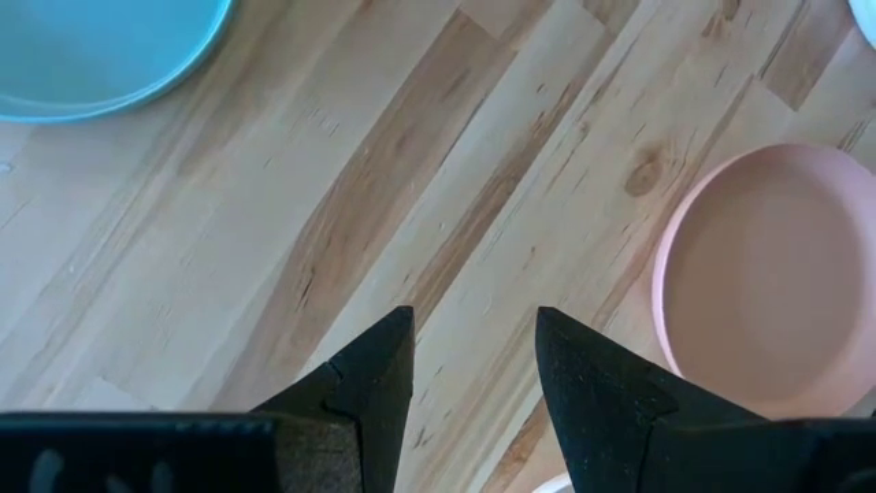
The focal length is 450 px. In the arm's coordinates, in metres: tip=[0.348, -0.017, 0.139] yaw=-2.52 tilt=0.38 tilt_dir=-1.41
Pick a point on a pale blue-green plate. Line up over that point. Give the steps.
Pale blue-green plate: at (96, 54)
Going straight down, the gripper lands at: (414, 281)
Offset right in the image ≈ -0.161 m
Offset up in the image ≈ 0.118 m
Image right, in the arm's axes = (cos(yaw), sin(yaw)) = (cos(-2.52), sin(-2.52)) = (-0.813, -0.582)
Image up, in the arm's axes = (-sin(yaw), cos(yaw)) = (0.582, -0.813)
Move = offset right · image right + offset up · image up = -0.161 · (-0.813, -0.582) + 0.118 · (0.582, -0.813) = (0.200, -0.002) m
New position = tip + move = (0.348, -0.017) + (0.200, -0.002) = (0.548, -0.019) m
Length of the move = √(0.200² + (-0.002)²) = 0.200 m
Lined up before the move (within 0.02 m)? 0.200 ≥ 0.02, so no
